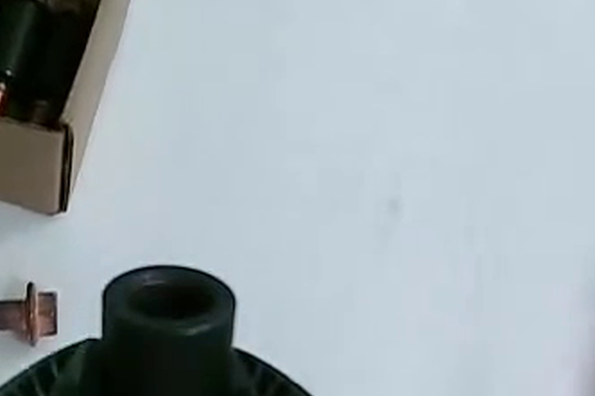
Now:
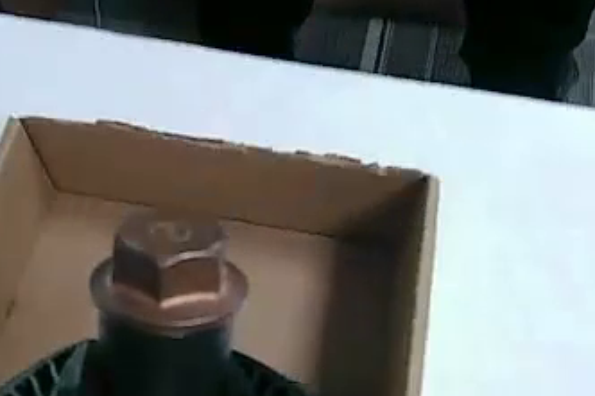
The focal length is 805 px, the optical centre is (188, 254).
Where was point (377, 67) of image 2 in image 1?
out of view
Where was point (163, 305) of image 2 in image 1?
moved
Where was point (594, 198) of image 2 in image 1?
out of view
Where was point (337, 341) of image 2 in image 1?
out of view
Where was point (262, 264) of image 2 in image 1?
out of view
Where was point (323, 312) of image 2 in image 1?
out of view
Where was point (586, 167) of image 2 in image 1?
out of view
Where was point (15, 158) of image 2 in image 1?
out of view
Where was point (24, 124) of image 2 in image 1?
out of view
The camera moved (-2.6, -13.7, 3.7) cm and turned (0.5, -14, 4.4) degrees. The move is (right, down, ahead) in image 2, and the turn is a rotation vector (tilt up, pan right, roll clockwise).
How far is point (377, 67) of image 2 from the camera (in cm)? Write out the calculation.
In image 1: out of view, so can't triangulate
Depth ≈ 113.4 cm
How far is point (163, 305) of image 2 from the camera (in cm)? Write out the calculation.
In image 1: it moved, so can't triangulate
Depth ≈ 11.5 cm
